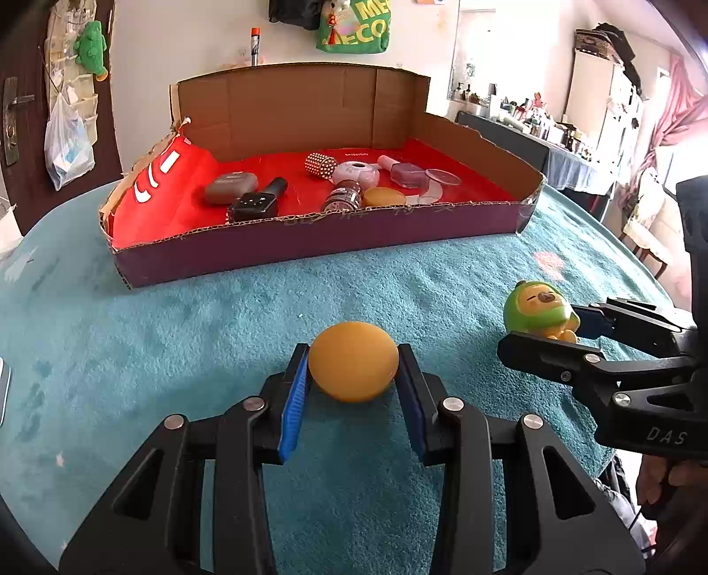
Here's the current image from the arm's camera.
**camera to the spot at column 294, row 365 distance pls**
9.8 cm

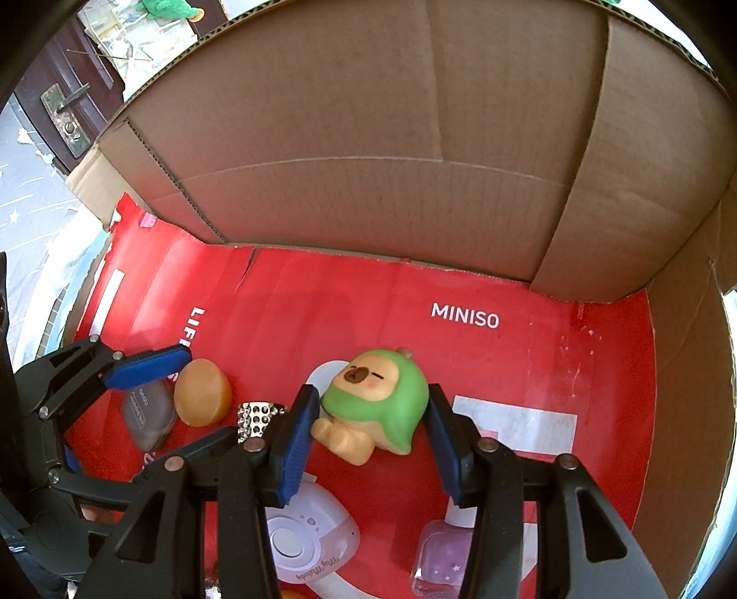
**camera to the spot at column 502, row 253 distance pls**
11.7 cm

